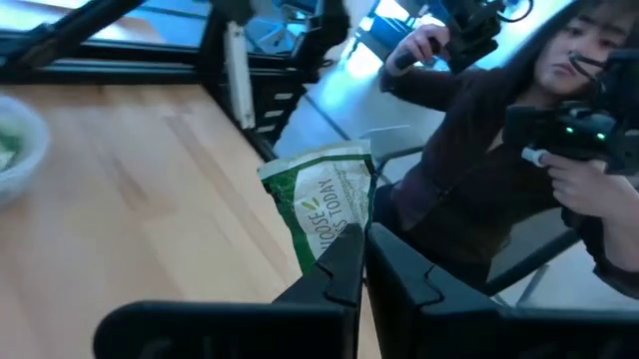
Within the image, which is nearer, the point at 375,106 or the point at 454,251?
the point at 454,251

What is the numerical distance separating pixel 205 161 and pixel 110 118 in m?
0.117

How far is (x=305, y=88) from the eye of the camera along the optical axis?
70.3cm

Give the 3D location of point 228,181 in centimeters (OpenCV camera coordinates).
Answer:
(-11.8, -0.1, 40.4)

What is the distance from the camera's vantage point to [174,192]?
353mm

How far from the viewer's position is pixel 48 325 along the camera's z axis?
8.86 inches

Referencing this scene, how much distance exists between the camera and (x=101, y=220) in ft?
0.957

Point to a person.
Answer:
(499,131)

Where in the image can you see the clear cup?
(12, 150)

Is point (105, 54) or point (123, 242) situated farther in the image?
point (105, 54)

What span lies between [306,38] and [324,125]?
1.951m

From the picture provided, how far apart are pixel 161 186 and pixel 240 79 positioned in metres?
0.225

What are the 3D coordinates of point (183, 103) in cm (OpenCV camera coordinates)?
(-20.1, -11.5, 46.4)

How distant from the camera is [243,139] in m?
0.477

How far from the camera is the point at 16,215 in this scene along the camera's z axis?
0.854ft

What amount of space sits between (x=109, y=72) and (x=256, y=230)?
276 mm

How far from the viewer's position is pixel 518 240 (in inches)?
39.44

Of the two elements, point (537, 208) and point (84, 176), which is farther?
point (537, 208)

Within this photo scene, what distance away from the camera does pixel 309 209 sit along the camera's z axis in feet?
0.344
